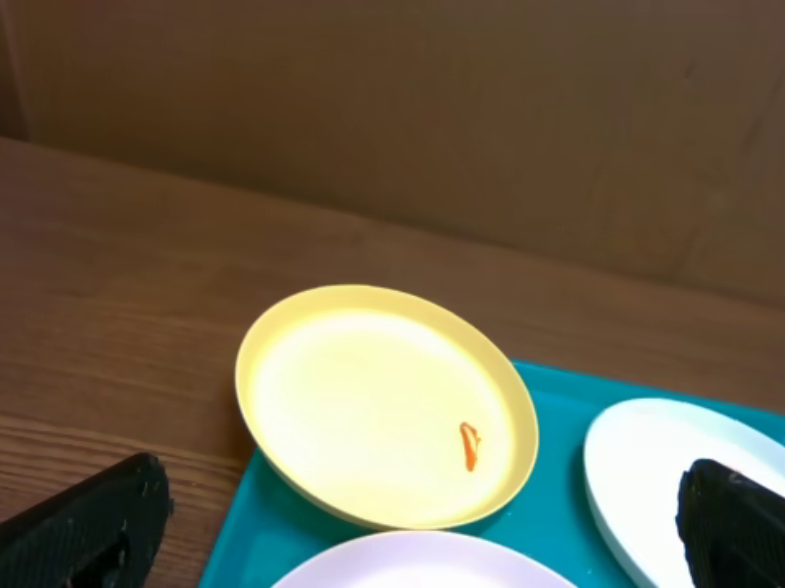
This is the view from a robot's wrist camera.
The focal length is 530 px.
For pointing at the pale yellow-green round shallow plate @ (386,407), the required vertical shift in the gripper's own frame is down.
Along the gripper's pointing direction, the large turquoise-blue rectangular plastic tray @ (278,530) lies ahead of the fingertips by 11.1 cm.
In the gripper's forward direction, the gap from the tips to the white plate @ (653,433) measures 21.2 cm.
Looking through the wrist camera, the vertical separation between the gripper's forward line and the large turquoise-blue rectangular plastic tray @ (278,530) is 14.5 cm down.
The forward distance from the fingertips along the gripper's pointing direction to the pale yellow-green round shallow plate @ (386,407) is 19.8 cm.
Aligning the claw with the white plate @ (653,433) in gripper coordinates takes 15.6 cm right and 17.2 cm down.
